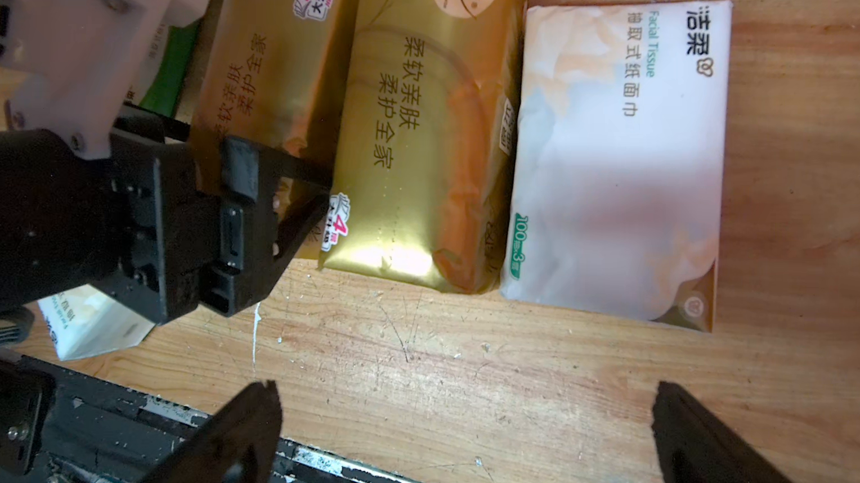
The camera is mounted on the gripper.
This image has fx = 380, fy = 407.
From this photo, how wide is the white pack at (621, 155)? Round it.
9 cm.

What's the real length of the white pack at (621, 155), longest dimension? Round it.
13 cm.

